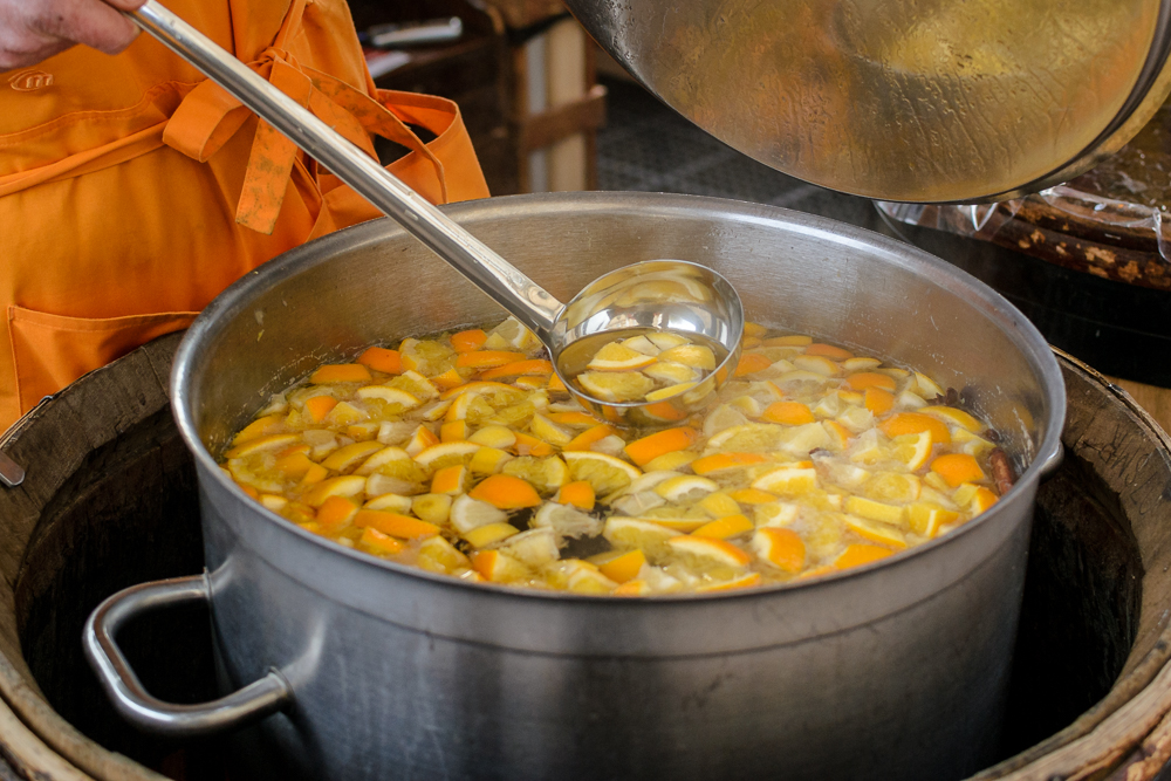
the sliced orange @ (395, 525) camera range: 88 centimeters
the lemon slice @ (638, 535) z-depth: 87 centimeters
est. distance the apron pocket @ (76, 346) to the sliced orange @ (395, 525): 24 centimeters
